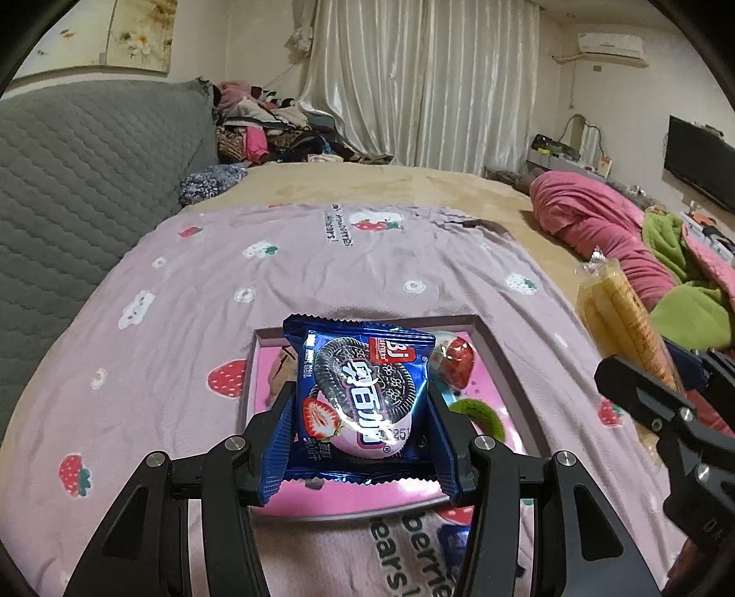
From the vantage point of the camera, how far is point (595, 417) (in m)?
0.27

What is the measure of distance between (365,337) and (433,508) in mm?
206

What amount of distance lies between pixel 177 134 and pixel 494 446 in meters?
1.32

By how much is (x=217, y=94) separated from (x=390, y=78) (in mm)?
1422

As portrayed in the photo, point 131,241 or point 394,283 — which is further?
point 131,241

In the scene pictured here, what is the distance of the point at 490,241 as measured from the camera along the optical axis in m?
0.63

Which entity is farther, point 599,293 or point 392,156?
point 392,156

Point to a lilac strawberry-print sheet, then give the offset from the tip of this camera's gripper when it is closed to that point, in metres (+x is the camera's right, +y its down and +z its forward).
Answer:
[321,266], offset (-0.072, -0.118, 0.357)

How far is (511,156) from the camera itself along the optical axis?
2.33 meters

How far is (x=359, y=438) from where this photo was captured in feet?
0.29

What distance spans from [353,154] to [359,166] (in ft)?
2.47

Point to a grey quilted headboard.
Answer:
[82,174]

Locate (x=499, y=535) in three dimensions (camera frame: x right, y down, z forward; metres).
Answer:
(0.030, 0.048, 0.042)

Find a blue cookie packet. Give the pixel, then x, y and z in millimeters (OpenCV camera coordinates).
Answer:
[362, 394], at (0, 29, 102)

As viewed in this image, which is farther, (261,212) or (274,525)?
(261,212)

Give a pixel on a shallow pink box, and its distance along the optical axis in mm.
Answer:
(486, 340), 356 mm

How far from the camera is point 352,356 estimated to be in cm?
11.2

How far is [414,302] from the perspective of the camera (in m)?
0.43

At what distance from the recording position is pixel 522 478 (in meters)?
0.06

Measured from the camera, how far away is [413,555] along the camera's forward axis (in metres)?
0.18

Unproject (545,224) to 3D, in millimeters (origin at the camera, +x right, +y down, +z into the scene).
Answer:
(585, -289, 739)
